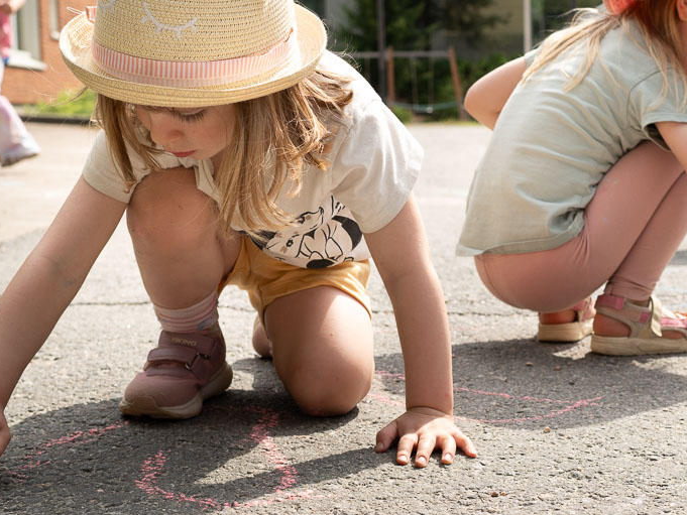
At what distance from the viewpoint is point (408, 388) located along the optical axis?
2068mm

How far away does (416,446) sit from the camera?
6.53ft

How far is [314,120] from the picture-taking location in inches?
74.7

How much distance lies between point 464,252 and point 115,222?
1000 millimetres

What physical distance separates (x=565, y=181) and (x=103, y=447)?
126 cm

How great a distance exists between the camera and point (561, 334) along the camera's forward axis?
114 inches

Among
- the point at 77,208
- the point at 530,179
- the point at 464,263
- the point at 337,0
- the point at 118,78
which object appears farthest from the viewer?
the point at 337,0

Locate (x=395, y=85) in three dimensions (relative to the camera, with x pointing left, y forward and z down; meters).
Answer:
(-1.27, 26.49, -4.17)

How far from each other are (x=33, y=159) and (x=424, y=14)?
2326cm

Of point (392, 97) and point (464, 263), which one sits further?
point (392, 97)

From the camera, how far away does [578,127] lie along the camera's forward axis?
2.66 meters

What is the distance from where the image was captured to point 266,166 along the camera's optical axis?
1.90 m

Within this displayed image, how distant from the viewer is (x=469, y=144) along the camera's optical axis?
467 inches

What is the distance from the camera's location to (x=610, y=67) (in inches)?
104

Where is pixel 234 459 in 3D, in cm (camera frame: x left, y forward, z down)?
(19, 201, 36)

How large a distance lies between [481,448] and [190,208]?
0.71 metres

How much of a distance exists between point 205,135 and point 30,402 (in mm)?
858

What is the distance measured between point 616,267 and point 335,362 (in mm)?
885

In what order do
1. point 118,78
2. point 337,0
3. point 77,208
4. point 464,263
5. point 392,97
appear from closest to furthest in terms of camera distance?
point 118,78 < point 77,208 < point 464,263 < point 392,97 < point 337,0

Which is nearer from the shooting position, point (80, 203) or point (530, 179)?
point (80, 203)

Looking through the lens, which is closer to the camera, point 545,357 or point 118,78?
point 118,78

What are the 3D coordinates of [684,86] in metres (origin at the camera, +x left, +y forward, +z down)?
(-0.80, 2.52, -0.40)

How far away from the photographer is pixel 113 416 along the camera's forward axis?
2286 mm
